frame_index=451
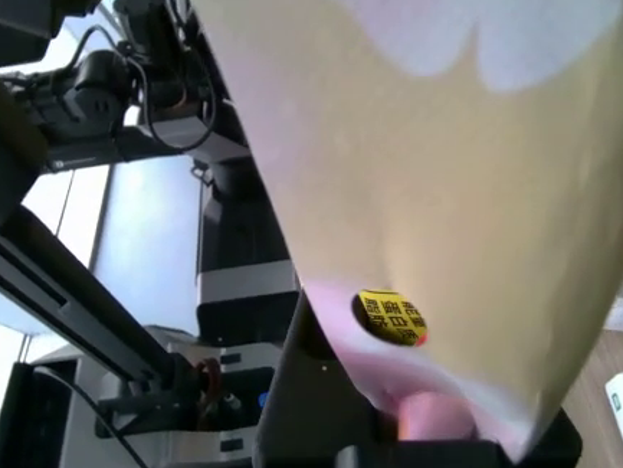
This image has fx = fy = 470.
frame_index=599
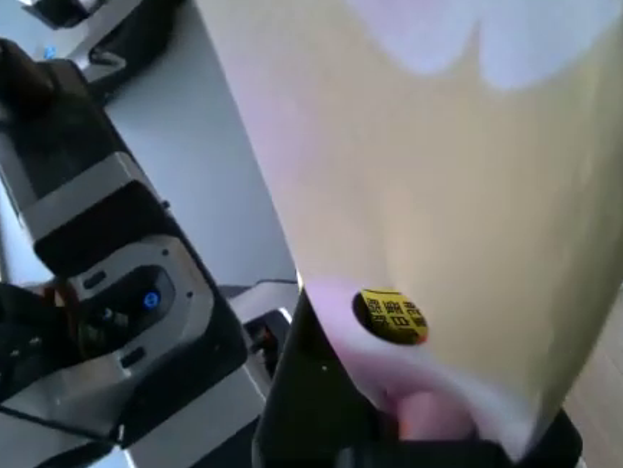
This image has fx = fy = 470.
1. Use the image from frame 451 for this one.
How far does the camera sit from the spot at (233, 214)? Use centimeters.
Roughly 76.3 cm
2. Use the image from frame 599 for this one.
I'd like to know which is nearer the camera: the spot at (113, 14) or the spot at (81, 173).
The spot at (81, 173)
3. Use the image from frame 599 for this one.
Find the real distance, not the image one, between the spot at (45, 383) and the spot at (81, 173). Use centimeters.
Roughly 26.3 cm
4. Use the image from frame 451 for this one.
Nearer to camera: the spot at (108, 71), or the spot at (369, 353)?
The spot at (369, 353)
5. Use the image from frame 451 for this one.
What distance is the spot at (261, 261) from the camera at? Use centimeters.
Roughly 70.4 cm
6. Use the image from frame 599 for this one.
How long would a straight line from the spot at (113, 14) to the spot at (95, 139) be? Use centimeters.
Roughly 134.2 cm
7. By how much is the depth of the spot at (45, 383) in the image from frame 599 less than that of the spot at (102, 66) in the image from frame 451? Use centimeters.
10.9 cm
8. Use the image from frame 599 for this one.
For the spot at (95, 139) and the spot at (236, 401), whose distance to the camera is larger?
The spot at (95, 139)
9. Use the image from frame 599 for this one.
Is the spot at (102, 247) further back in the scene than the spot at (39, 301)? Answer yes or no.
Yes
